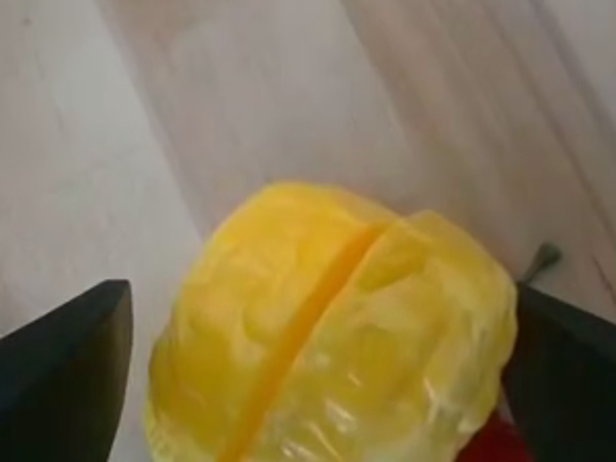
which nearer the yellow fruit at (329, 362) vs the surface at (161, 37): The yellow fruit at (329, 362).
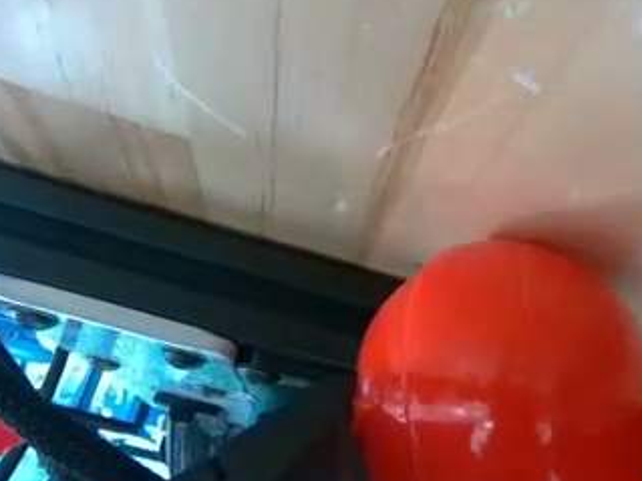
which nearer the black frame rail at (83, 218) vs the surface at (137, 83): The surface at (137, 83).
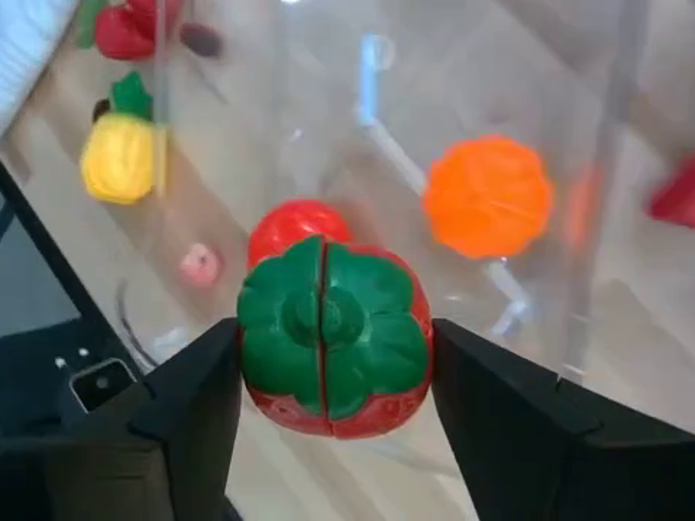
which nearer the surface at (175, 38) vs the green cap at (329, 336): The green cap at (329, 336).
